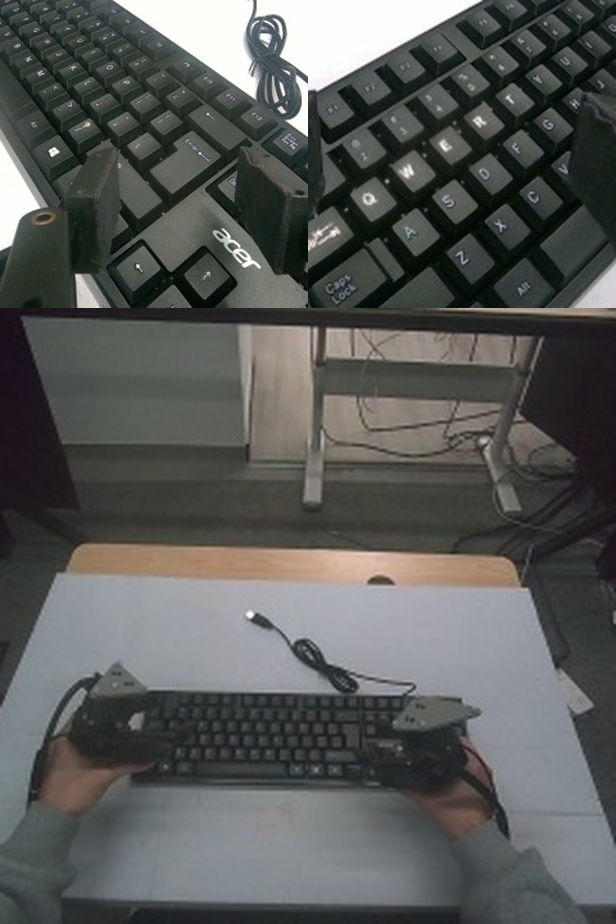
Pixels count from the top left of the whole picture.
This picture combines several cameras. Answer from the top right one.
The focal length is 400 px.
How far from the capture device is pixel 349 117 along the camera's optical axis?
6.17 inches

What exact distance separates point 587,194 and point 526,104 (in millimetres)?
78

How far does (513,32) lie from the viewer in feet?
0.648

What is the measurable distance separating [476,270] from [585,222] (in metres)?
0.048

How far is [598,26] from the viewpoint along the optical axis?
209 millimetres

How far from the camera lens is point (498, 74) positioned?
0.181 m

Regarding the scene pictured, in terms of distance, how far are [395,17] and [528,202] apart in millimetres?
126

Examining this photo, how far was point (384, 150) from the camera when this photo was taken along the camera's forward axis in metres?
0.153

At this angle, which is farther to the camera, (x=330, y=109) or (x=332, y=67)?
(x=332, y=67)

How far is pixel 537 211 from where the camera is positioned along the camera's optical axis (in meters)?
0.156

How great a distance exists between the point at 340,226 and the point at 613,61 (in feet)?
0.484

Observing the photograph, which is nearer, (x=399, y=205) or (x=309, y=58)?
(x=399, y=205)

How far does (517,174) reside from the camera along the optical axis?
0.165 meters

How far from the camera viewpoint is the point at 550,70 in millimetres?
194

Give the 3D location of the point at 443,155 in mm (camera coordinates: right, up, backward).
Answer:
(-8, -1, -157)

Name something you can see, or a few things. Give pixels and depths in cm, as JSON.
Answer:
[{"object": "QWERTY keys", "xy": [427, 164], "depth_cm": 15.4}]

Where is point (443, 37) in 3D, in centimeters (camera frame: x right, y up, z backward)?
(-0.9, 5.4, -18.5)

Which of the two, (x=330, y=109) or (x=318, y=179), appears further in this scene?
(x=330, y=109)
